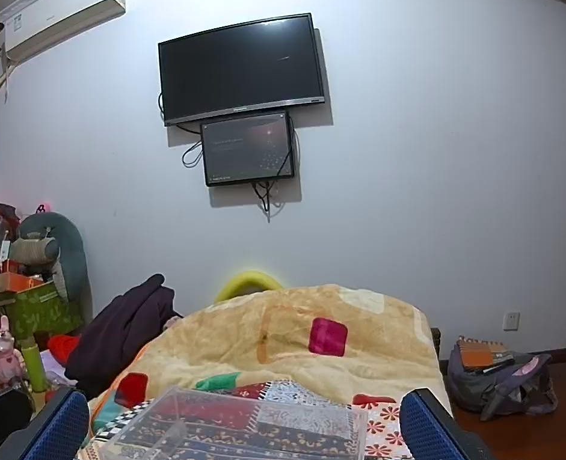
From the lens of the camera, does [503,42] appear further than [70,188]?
No

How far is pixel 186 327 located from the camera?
93.8 centimetres

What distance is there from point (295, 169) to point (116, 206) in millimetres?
921

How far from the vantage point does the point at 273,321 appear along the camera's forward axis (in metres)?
0.853

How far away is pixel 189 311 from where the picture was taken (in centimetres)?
177.9

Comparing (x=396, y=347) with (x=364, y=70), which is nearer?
(x=396, y=347)

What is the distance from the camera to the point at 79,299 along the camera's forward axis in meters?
1.773

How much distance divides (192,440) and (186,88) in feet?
4.983

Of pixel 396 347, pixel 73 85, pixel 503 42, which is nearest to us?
pixel 396 347

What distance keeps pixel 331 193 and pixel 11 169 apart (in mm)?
1886

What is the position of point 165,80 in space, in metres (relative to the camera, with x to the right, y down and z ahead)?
(-0.523, -0.721, 1.592)

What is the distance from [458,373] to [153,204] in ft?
5.184

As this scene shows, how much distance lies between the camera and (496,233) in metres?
1.535

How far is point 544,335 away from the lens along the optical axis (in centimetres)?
153.6

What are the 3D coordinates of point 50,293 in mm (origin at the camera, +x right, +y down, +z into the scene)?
(-1152, 281, 1573)

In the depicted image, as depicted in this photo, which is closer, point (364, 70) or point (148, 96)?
point (364, 70)

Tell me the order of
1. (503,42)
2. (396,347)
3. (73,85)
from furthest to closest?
1. (73,85)
2. (503,42)
3. (396,347)

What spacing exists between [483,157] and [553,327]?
94.5cm

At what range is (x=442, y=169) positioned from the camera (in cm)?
154.5

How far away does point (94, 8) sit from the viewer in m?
1.562

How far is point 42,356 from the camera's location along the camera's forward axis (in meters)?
1.099

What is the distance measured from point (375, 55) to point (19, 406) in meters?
1.750

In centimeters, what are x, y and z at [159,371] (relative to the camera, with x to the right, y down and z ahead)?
(-28.1, 31.9, 77.2)
